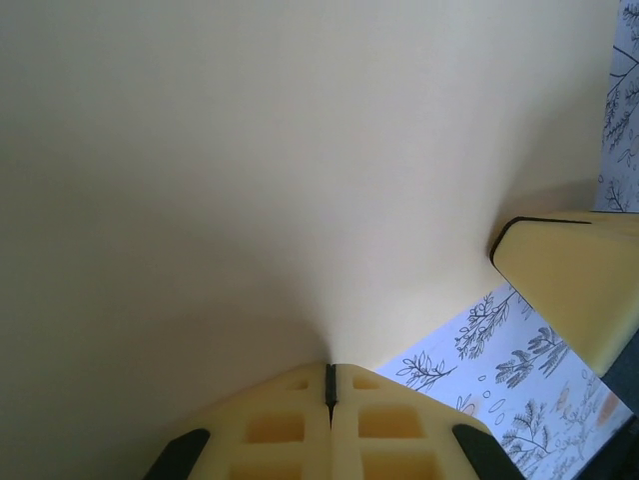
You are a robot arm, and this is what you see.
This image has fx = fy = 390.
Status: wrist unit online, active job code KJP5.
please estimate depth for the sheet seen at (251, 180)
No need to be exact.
7 centimetres
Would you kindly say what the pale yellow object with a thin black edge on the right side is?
It appears to be one of the gripper's fingers.
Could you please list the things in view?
In view are a plain cream surface, a white surface printed with leafy sprigs, and yellow gripper parts with black pieces.
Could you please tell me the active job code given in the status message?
The active job code is KJP5.
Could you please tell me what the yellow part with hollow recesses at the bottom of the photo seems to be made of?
It seems to be made of plastic.
